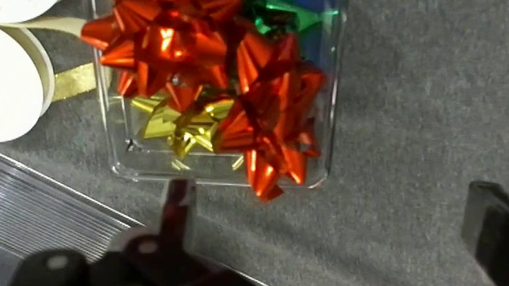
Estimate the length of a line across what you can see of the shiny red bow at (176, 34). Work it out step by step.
True size ≈ 5.2 cm
Edge pixels: (92, 20), (228, 43)
Size in pixels = √((228 − 92)² + (43 − 20)²) = 138 px
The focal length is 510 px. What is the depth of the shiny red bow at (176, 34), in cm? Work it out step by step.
Distance from the camera = focal length × true size ÷ size in pixels = 510 × 5.2 ÷ 138 = 19.2 cm
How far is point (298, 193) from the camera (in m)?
0.35
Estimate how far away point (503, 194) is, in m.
0.15
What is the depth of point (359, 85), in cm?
30.8
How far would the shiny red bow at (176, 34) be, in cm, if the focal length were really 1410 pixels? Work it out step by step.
Distance from the camera = focal length × true size ÷ size in pixels = 1410 × 5.2 ÷ 138 = 53.1 cm
